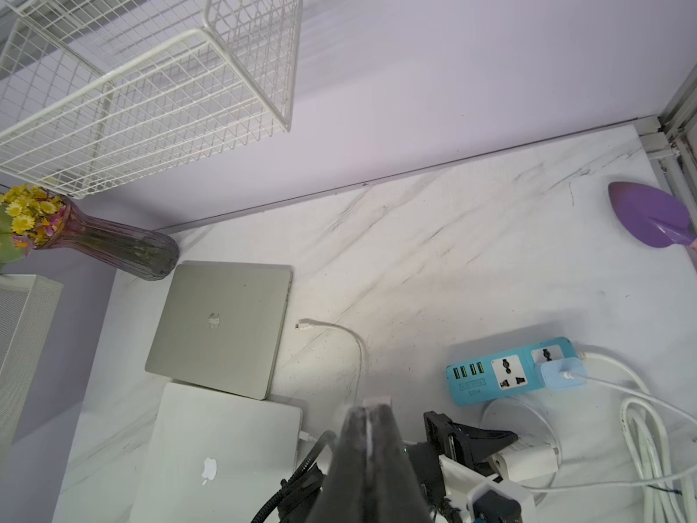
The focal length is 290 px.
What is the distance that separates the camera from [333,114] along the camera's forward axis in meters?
0.445

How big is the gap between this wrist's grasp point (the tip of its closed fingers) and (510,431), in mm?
357

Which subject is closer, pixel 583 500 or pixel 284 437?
pixel 583 500

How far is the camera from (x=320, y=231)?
57.7 cm

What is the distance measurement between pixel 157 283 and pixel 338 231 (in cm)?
46.3

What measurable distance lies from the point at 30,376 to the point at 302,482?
0.572 m

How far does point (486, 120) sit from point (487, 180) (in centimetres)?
8.7

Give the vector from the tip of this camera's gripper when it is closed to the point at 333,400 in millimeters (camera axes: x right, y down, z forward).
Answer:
(-30, 155, 375)

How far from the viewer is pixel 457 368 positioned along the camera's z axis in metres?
0.389

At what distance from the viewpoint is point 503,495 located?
0.832 ft

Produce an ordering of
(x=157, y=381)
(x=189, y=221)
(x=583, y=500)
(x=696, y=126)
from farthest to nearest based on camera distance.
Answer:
1. (x=189, y=221)
2. (x=157, y=381)
3. (x=696, y=126)
4. (x=583, y=500)

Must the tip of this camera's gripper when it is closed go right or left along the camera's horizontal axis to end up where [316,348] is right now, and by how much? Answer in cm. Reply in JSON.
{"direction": "left", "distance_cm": 6.0}

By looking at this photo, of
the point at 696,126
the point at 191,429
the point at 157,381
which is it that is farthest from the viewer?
the point at 157,381

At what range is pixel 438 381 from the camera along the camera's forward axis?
41.8cm

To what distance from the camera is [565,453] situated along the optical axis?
1.112 ft

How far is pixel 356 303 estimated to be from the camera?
50.3 centimetres

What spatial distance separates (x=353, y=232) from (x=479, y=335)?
0.270 metres

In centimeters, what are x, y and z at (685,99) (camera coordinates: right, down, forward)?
(48.7, -21.8, 38.6)

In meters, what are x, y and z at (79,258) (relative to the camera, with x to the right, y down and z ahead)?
(-0.642, -0.007, 0.748)

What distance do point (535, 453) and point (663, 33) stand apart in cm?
50.6

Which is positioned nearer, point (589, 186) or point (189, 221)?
point (589, 186)

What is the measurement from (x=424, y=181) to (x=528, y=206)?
172 millimetres

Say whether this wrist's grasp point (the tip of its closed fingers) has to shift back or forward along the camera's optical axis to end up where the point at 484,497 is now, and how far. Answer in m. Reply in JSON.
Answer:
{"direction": "forward", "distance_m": 0.161}

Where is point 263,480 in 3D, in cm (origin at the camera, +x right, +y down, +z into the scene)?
(-13.0, 31.5, 47.0)

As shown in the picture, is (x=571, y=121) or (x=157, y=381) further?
(x=157, y=381)

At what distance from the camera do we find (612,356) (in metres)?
0.346

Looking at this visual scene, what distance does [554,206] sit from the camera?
1.371 feet
